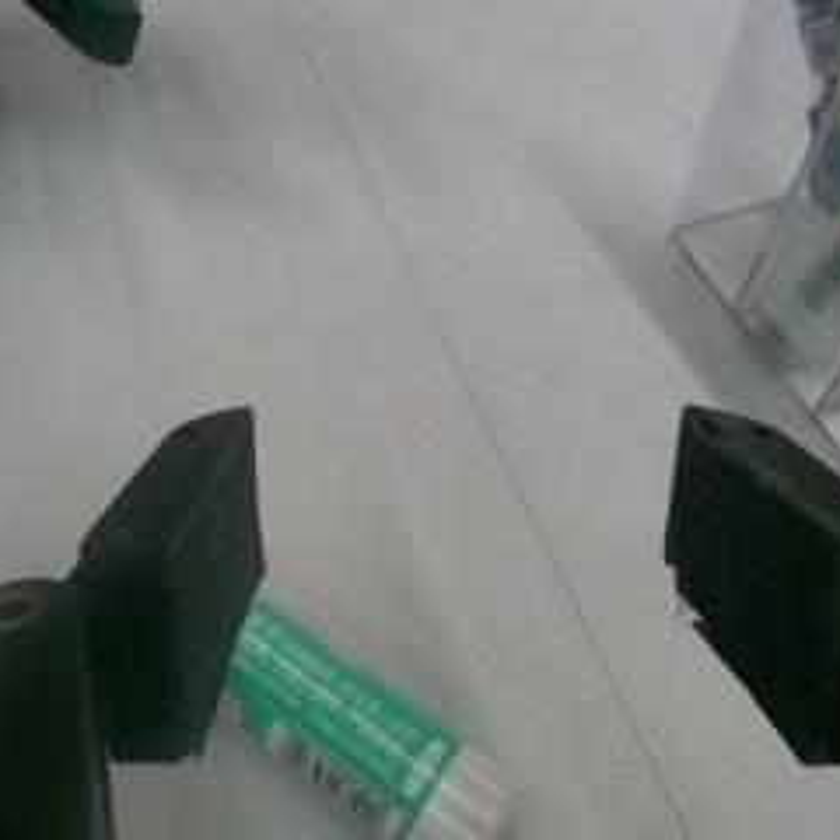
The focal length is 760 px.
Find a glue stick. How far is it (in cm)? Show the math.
Position in the image: (421, 789)
Endpoints: (324, 792), (392, 694)
Size in pixels = √((392 − 324)² + (792 − 694)²) = 119 px
Real size ≈ 2.3 cm
Distance from the camera = focal length × real size ÷ size in pixels = 760 × 2.3 ÷ 119 = 14.7 cm
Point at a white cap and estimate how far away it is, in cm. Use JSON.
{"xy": [467, 778], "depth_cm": 14.7}
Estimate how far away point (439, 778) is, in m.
0.15
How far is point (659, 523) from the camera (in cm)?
20.2
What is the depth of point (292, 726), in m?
0.15
